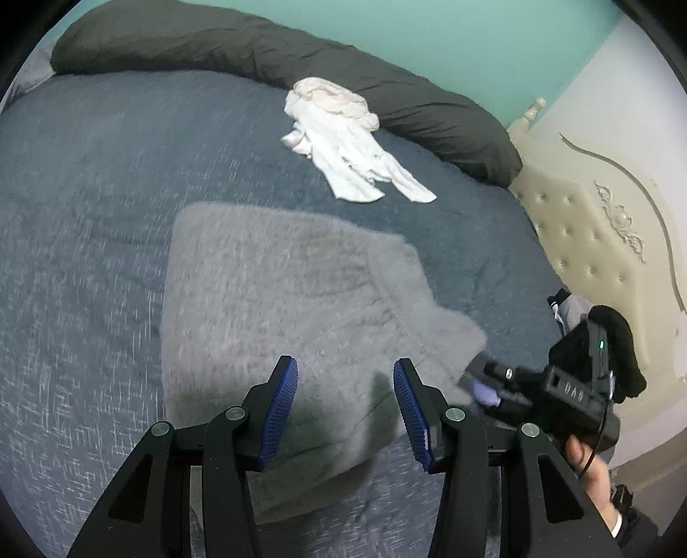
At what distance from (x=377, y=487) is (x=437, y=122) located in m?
0.93

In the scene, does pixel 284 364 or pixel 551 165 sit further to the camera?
pixel 551 165

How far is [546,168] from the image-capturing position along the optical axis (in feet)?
2.73

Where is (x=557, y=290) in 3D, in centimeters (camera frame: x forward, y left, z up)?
(72.1, -77.2, 0.4)

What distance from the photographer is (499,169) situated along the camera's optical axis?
84.4 cm

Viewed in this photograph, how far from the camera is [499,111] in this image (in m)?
0.90

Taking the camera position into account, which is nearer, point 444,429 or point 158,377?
point 444,429

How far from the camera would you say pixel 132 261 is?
17.8 cm

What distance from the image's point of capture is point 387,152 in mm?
603

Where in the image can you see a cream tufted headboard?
(601,241)

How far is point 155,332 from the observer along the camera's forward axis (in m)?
0.16

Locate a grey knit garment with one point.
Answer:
(275,301)

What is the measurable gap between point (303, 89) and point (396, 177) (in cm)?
34.1

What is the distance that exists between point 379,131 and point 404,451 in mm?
777

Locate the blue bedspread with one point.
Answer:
(86,215)

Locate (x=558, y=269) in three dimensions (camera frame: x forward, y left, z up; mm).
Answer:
(811, -877, 89)

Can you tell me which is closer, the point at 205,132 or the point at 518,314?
the point at 205,132

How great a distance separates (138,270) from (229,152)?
230 millimetres

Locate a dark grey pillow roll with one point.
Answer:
[258,47]

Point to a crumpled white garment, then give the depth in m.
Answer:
[339,142], 0.477 m

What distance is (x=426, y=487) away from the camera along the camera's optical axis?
0.21m

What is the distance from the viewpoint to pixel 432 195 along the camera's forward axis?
21.72 inches
